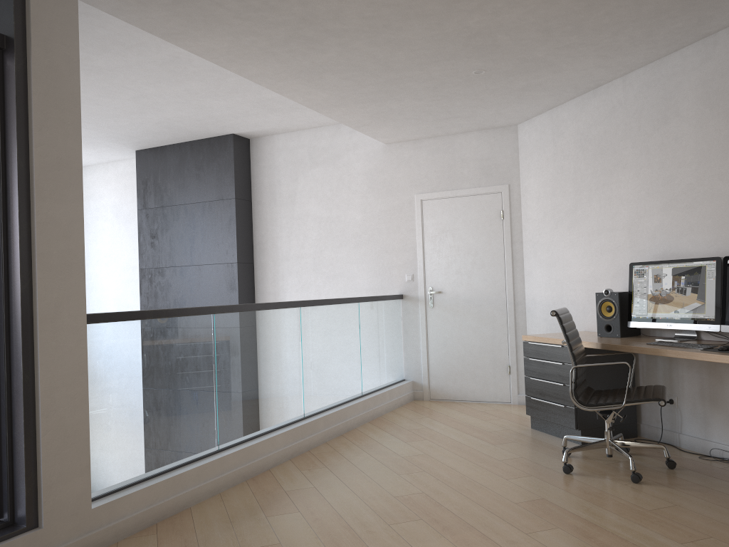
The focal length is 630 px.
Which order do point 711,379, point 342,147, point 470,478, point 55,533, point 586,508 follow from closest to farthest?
1. point 55,533
2. point 586,508
3. point 470,478
4. point 711,379
5. point 342,147

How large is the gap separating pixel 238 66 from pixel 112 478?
2.69 metres

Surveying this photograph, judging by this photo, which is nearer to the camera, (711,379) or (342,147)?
(711,379)

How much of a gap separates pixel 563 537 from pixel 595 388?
1860 mm

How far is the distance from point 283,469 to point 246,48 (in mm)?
2716

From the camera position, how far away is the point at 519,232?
20.0ft

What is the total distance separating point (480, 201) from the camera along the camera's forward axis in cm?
626

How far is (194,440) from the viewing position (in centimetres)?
370

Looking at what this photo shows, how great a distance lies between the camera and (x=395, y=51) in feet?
13.4

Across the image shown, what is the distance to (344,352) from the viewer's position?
17.8 ft

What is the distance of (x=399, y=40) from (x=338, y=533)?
9.37 feet

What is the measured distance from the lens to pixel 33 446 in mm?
2705

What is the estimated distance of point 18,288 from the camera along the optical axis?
2.69 m

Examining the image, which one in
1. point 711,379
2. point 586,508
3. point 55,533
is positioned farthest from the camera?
point 711,379

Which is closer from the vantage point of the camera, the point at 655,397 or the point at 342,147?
the point at 655,397

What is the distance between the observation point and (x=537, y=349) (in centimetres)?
488

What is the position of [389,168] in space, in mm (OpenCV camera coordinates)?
(261, -1114, 6700)

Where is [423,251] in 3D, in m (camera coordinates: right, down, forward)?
(0.61, -0.23, 6.53)

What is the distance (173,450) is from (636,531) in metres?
2.42

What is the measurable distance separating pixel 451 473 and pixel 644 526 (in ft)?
4.03

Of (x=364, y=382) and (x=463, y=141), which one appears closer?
(x=364, y=382)

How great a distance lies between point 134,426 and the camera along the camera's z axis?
329cm

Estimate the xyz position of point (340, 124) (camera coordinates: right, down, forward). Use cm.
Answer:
(-26, -164, 696)
